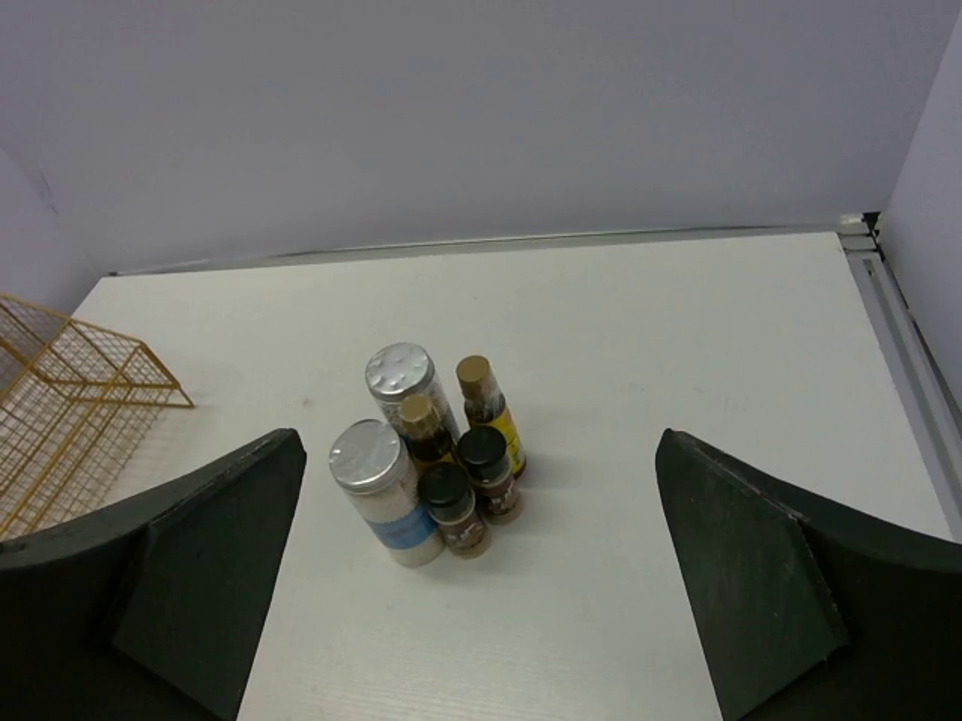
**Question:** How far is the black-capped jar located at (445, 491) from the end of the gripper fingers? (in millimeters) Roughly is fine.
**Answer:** Looks like 325 millimetres.

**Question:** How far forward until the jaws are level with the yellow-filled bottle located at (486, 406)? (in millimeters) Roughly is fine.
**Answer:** Roughly 212 millimetres.

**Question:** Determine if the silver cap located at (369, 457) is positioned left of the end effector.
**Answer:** Yes

